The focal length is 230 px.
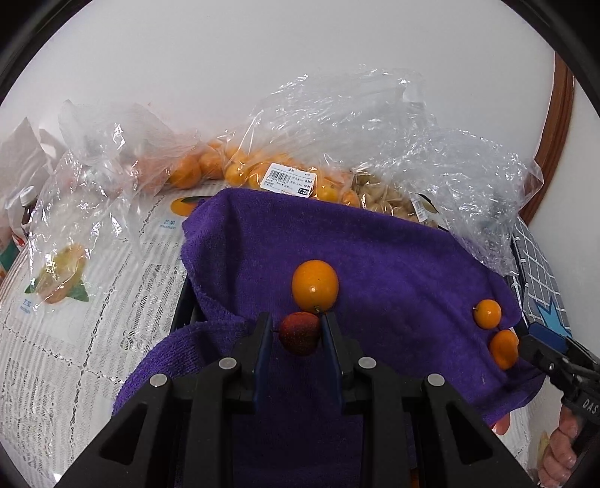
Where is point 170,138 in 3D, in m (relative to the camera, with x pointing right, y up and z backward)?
(-0.147, 0.143, -0.214)

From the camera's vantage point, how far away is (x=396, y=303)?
0.182m

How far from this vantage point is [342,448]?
0.095m

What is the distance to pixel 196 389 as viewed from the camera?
0.061 metres

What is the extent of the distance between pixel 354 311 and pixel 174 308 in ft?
0.427

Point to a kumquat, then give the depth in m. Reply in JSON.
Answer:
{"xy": [315, 285], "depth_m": 0.145}

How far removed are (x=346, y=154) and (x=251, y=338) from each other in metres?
0.270

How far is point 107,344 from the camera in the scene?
105 mm

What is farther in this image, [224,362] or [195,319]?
[195,319]

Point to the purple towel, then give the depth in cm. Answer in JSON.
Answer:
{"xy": [375, 248], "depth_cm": 22.5}

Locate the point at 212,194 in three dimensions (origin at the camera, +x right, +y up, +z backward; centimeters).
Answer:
(-9.8, 7.7, -25.0)

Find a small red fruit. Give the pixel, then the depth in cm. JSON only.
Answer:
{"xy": [300, 333], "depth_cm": 11.1}

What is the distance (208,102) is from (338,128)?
198 mm

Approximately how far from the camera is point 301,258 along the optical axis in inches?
7.72

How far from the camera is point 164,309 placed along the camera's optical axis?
0.138 metres

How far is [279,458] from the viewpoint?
0.086m

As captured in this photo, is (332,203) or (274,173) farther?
(274,173)

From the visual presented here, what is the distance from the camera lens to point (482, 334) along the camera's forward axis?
6.78 inches

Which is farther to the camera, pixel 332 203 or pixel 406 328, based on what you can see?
pixel 332 203

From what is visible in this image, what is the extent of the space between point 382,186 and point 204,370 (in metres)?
0.282
